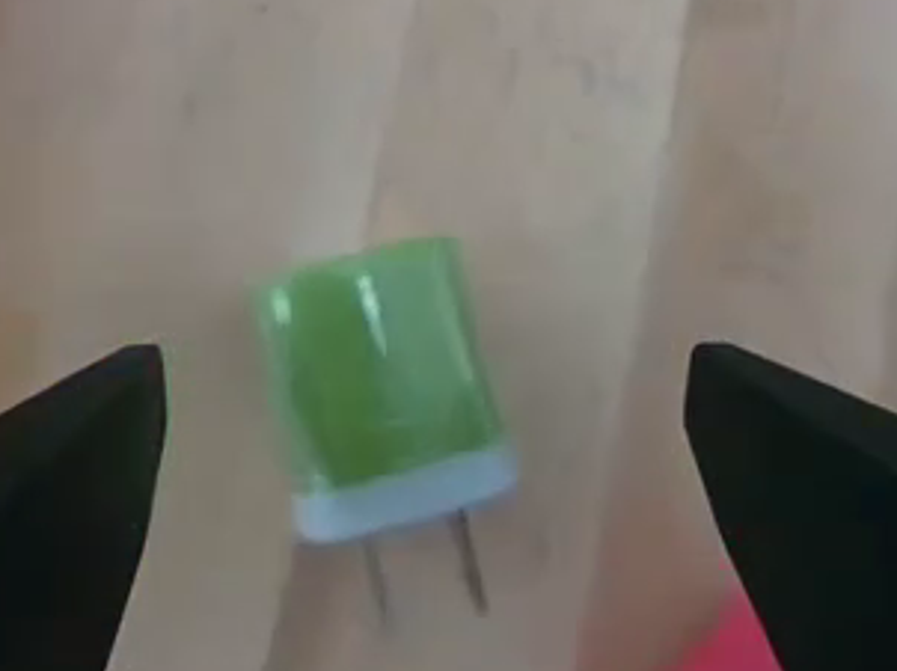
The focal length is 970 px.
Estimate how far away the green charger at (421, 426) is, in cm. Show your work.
Actual span ~ 2.7 cm
Opposite edges: (293, 448), (501, 414)
Span in pixels = sqrt((501 - 293)**2 + (448 - 414)**2) = 211 px
Depth = focal length * actual span / span in pixels = 970 * 2.7 / 211 = 12.4 cm
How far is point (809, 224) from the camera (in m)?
0.16
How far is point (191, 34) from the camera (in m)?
0.15
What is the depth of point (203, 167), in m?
0.15
